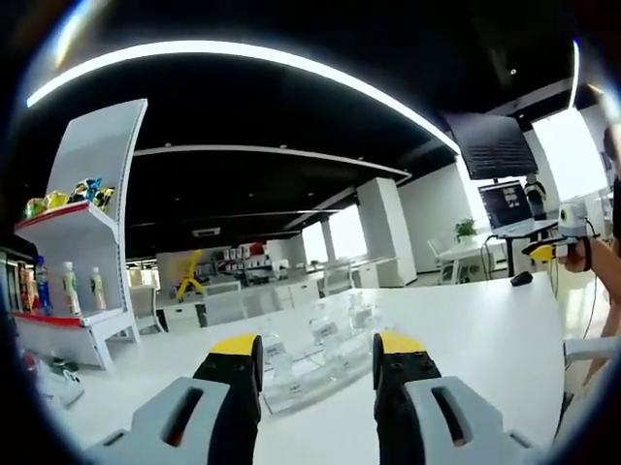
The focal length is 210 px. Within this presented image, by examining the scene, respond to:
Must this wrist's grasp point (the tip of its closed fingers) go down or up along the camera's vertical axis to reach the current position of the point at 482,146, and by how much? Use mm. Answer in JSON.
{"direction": "up", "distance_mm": 461}

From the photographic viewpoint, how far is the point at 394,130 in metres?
2.996

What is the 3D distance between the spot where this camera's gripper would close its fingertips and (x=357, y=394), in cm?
27.6

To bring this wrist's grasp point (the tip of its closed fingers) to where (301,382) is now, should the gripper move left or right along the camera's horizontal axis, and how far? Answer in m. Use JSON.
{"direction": "left", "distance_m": 0.023}

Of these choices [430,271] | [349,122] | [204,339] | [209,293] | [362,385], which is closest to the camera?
[362,385]

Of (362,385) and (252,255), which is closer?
(362,385)

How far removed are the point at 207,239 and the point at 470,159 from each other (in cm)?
581.4

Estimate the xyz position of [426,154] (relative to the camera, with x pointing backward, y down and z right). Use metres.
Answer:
(-3.830, -1.803, 2.439)

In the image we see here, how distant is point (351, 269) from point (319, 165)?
207.6 centimetres

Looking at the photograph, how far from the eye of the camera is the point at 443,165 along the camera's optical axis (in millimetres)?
4170

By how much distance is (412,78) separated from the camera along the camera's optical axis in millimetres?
1853

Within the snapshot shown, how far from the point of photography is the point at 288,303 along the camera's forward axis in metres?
2.458

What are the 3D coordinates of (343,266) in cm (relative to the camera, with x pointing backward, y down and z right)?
(-292.6, 45.2, 38.1)

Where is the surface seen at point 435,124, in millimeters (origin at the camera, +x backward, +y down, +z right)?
(-2467, -1740, 1854)

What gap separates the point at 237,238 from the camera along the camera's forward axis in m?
5.229

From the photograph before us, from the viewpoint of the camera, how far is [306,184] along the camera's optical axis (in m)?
4.480

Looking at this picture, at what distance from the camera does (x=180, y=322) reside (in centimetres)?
176.1

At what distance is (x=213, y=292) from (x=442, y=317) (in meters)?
2.106

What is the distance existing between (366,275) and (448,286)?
8.107ft

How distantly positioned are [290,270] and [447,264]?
3612 millimetres

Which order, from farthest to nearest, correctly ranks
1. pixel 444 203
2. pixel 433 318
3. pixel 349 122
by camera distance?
pixel 444 203
pixel 349 122
pixel 433 318

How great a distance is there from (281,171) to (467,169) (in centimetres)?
347.5

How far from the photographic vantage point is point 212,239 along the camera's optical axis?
504.6 centimetres

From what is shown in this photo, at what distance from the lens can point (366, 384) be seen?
0.296 metres

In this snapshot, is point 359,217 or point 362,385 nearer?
point 362,385

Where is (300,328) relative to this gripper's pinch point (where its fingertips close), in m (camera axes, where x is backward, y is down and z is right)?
(-0.593, 0.302, -0.059)

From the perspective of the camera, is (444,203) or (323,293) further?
(444,203)
